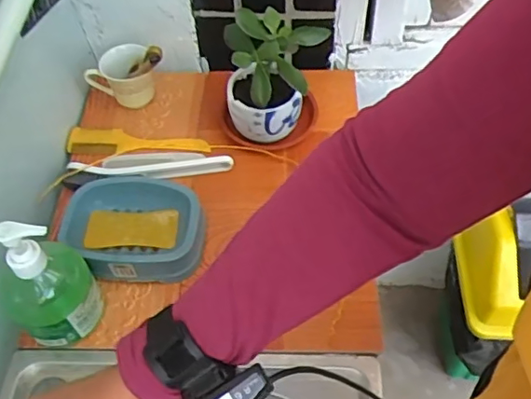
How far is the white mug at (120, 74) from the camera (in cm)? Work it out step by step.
Edges: (83, 76), (153, 76)
Physical size ≈ 9.9 cm
Size in pixels = 153 − 83 = 70 px
Focal length ≈ 560 px
Depth = focal length × physical size ÷ size in pixels = 560 × 9.9 ÷ 70 = 79.2 cm
